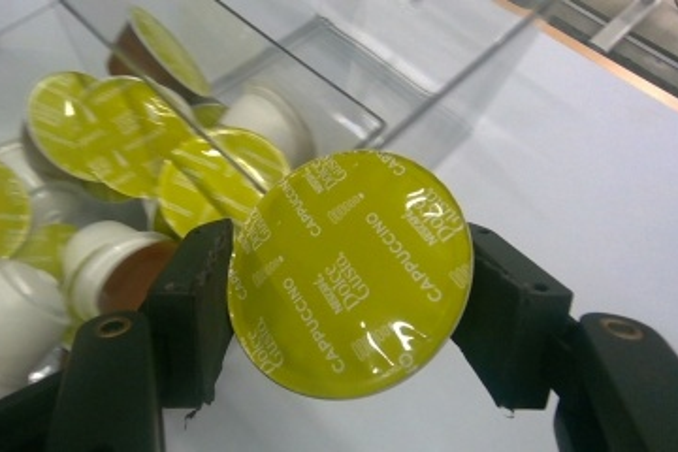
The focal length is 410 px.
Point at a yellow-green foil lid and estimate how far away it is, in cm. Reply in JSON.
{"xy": [353, 268], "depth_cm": 7.9}
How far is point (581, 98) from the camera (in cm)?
31.6
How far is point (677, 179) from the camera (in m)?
0.287
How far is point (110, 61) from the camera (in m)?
0.200
